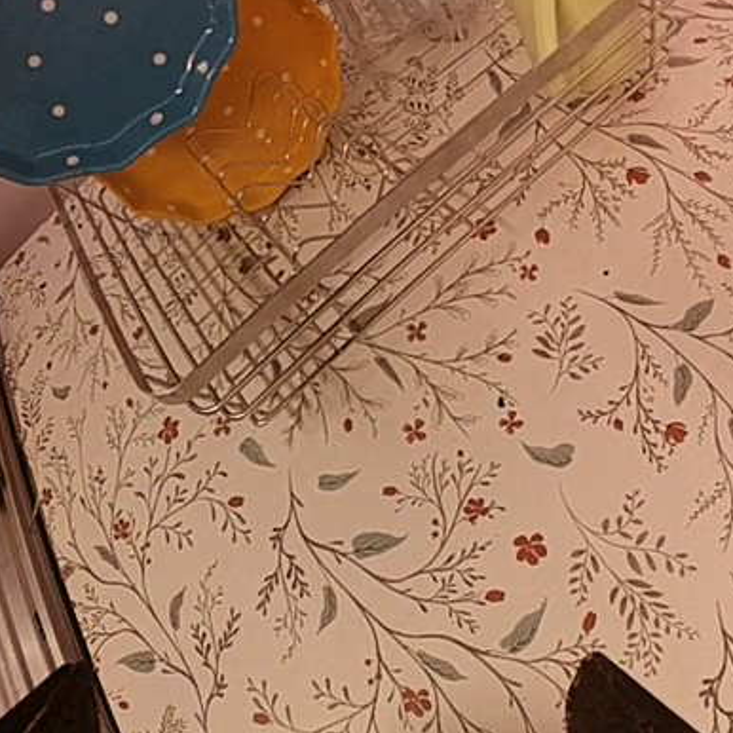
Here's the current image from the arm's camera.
Assume the gripper stays where it is. Does the blue dotted plate near (84,42) need to move right to align with it? Answer yes or no.
yes
Toward the floral cloth near (633,437), does the blue dotted plate near (84,42) need to move up or down in the image?
down
Should the gripper move right or left so that it ends up farther from the floral cloth near (633,437)?
left
Hey, if I nudge the gripper 400 mm forward, are the fingertips going to end up short of the blue dotted plate near (84,42)? Answer yes or no.
no
